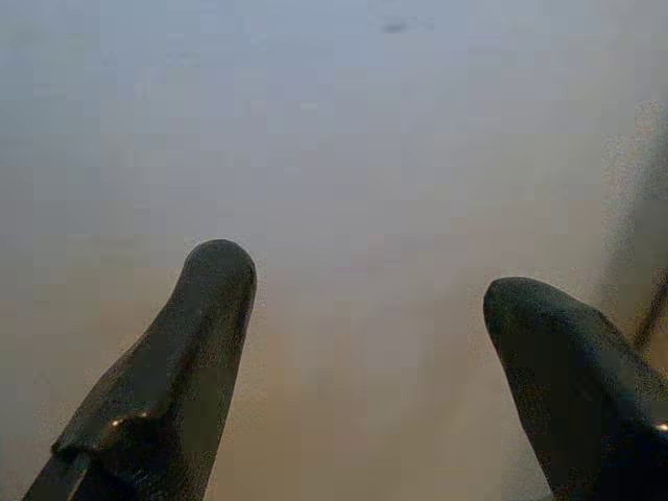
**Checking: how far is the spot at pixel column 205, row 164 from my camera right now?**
about 232 millimeters

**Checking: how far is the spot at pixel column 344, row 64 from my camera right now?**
about 235 millimeters

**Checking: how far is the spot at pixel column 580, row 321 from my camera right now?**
about 73 millimeters

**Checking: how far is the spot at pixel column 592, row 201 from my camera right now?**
about 381 millimeters

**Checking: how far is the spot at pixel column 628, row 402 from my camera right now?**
about 59 millimeters

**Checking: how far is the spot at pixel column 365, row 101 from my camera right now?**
about 250 millimeters

